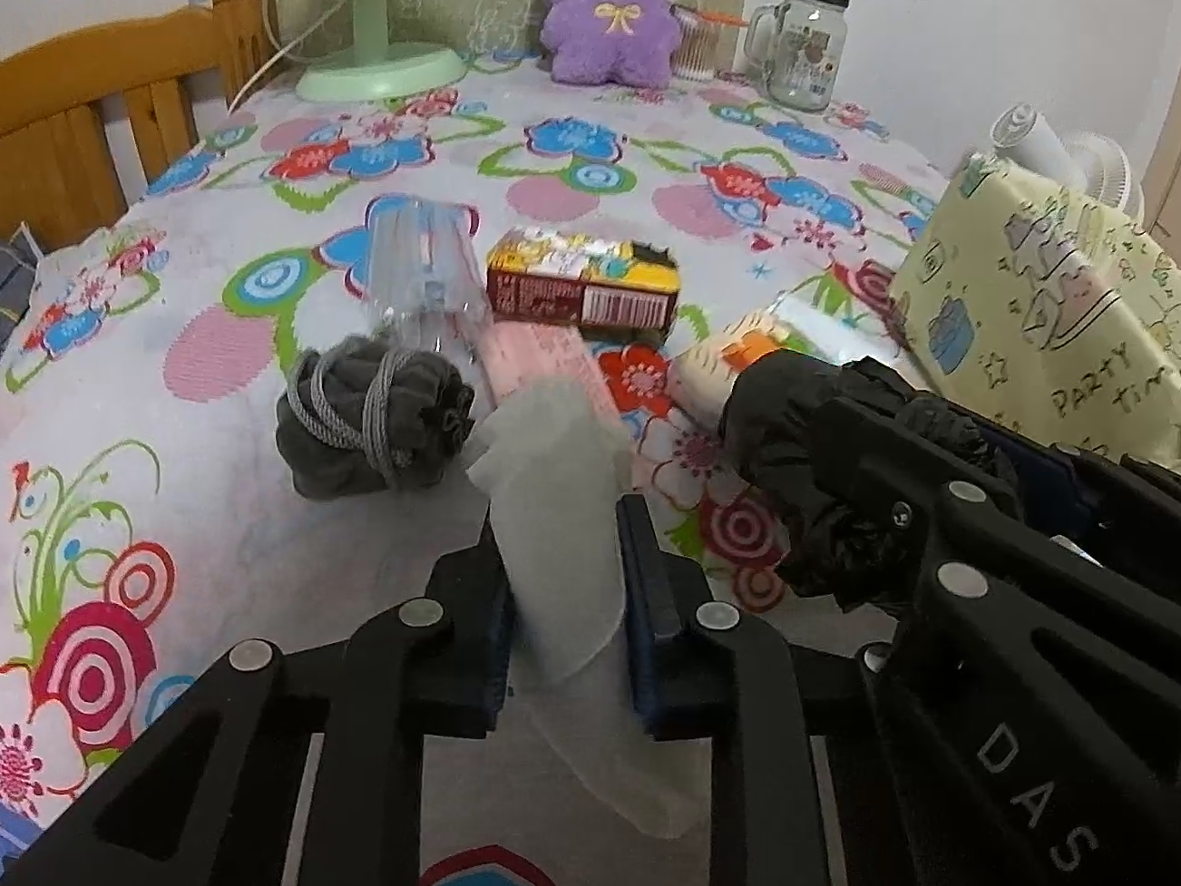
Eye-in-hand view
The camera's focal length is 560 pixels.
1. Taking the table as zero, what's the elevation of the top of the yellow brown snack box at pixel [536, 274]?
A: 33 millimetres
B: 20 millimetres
A
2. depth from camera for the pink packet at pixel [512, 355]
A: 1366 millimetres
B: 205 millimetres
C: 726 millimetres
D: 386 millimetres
B
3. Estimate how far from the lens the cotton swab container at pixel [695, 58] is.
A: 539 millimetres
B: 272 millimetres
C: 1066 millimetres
A
